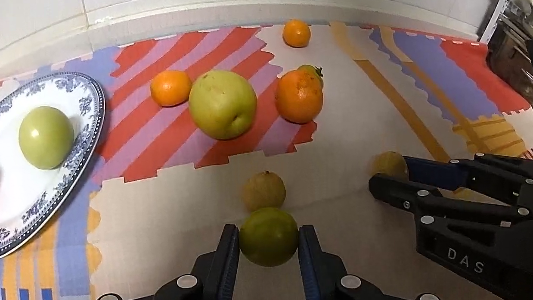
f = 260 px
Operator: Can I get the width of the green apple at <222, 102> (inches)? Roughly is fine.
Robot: It's about 2 in across.
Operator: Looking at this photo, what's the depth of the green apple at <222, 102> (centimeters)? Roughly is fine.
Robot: It's 17 cm away.
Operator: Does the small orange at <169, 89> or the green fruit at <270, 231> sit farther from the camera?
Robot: The small orange is the more distant one.
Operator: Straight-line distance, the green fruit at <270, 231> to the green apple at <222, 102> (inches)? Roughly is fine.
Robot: Straight line: 4 in.
